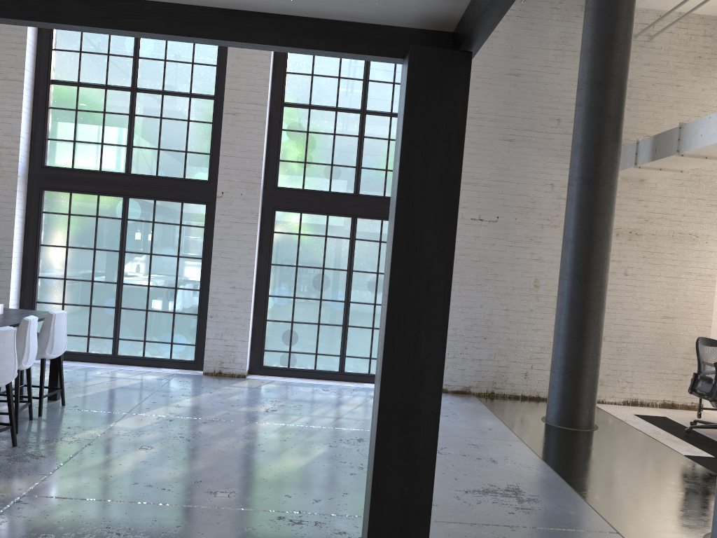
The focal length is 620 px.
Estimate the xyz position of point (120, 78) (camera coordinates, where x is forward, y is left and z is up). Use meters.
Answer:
(8.10, 3.10, 2.62)

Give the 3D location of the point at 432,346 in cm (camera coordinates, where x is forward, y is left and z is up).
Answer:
(156, -19, -17)

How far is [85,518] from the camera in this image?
12.0ft

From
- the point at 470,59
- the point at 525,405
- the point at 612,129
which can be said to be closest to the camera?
the point at 470,59

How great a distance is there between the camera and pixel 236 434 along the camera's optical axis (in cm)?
554

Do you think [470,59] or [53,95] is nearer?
[470,59]

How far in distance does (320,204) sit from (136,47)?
312 cm

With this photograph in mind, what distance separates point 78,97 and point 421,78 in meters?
7.80

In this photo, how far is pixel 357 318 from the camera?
330 inches

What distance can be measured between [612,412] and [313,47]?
7302 millimetres

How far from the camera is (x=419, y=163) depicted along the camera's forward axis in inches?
60.7

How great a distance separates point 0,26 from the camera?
7.70 metres

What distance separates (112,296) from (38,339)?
2666 mm

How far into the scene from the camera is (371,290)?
329 inches

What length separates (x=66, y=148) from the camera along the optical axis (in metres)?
8.10

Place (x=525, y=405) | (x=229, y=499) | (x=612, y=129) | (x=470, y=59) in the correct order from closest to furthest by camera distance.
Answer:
(x=470, y=59) < (x=229, y=499) < (x=612, y=129) < (x=525, y=405)

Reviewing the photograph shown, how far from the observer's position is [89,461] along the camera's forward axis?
15.0ft

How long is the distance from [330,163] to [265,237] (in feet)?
4.33

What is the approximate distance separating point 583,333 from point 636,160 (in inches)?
86.5

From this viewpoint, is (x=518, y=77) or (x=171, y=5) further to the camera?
(x=518, y=77)

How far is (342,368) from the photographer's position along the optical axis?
8.35 metres

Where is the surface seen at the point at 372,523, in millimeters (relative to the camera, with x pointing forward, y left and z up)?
(1570, -36, -619)

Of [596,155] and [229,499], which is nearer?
[229,499]
